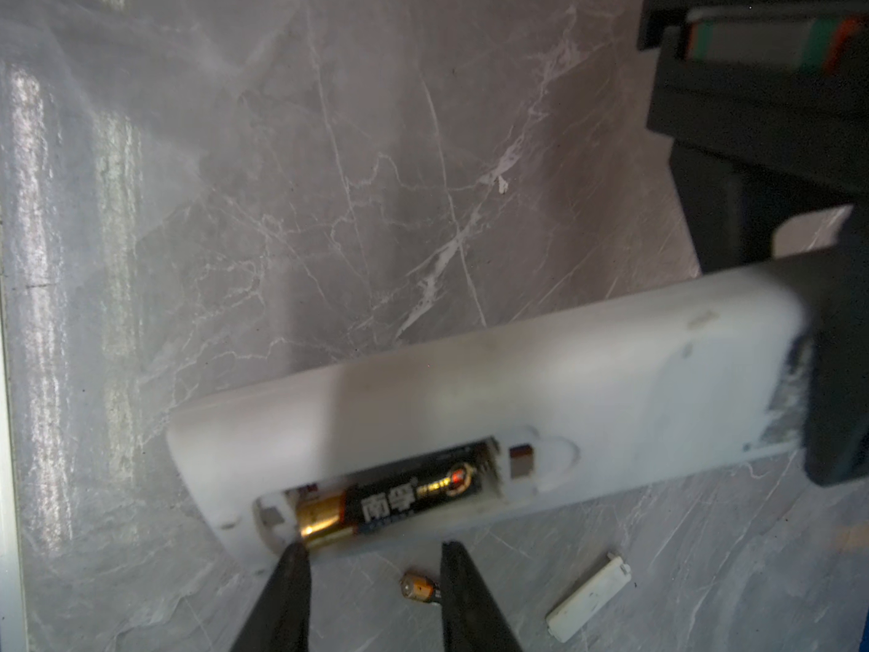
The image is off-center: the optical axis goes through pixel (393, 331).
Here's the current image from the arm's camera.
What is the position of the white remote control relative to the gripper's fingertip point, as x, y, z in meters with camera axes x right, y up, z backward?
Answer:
(0.031, 0.041, 0.016)
